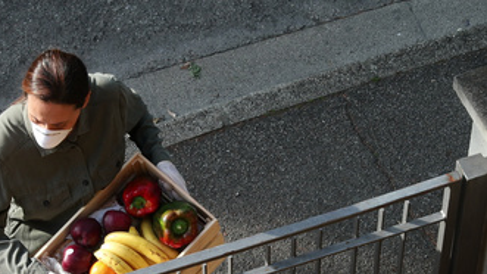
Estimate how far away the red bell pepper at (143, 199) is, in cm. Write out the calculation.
Edge pixels: (141, 175), (141, 218)
Actual size ≈ 17.9 cm
Size in pixels = 218 - 175 = 43 px
Focal length ≈ 1030 px
Depth = focal length * actual size / size in pixels = 1030 * 17.9 / 43 = 428.8 cm
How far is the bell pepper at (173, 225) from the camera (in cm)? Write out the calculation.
Edge pixels: (177, 200), (177, 250)
Actual size ≈ 20.5 cm
Size in pixels = 250 - 200 = 50 px
Depth = focal length * actual size / size in pixels = 1030 * 20.5 / 50 = 422.3 cm
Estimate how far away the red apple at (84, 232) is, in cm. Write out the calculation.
Edge pixels: (69, 232), (103, 232)
Actual size ≈ 14.0 cm
Size in pixels = 103 - 69 = 34 px
Depth = focal length * actual size / size in pixels = 1030 * 14.0 / 34 = 424.1 cm
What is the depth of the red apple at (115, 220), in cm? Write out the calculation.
Edge pixels: (101, 221), (132, 221)
Actual size ≈ 13.0 cm
Size in pixels = 132 - 101 = 31 px
Depth = focal length * actual size / size in pixels = 1030 * 13.0 / 31 = 431.9 cm
